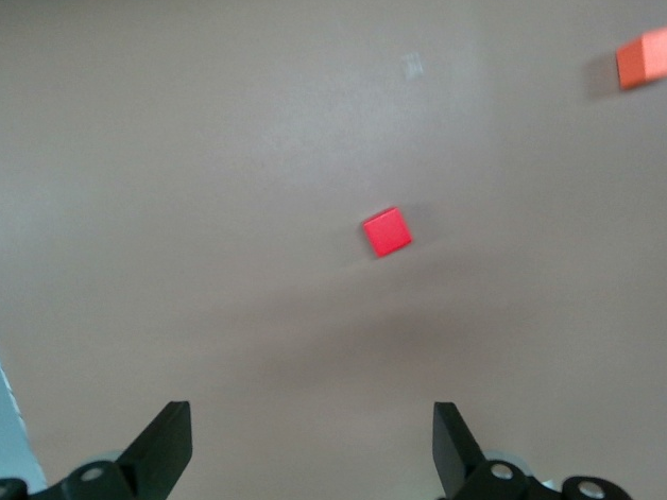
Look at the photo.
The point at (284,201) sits 570 mm from the camera.
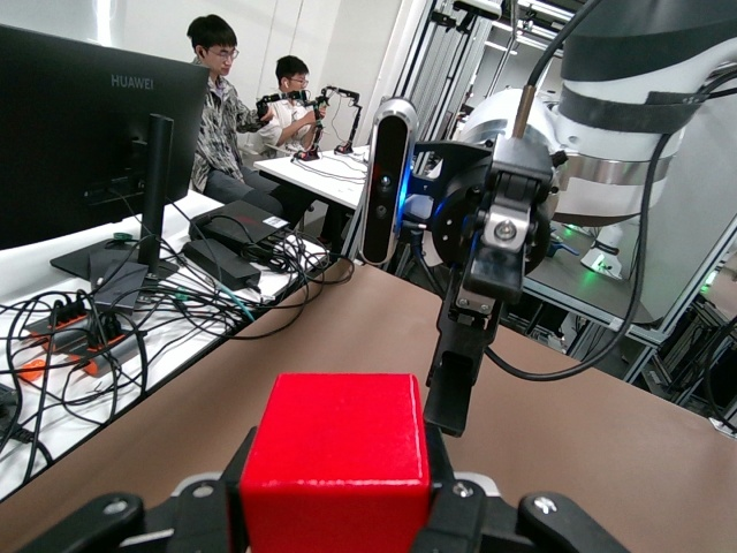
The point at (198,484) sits 118 mm from the camera.
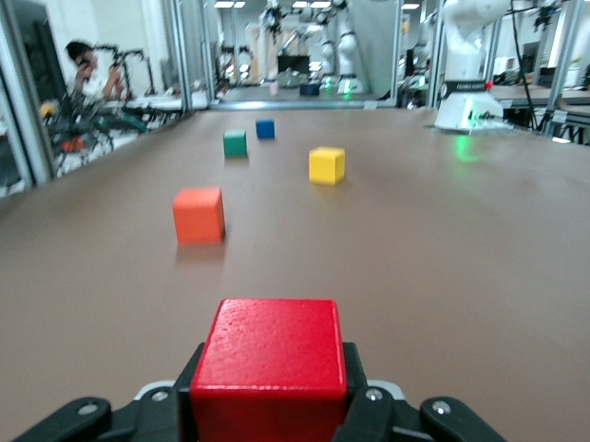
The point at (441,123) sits 1145 mm from the camera.
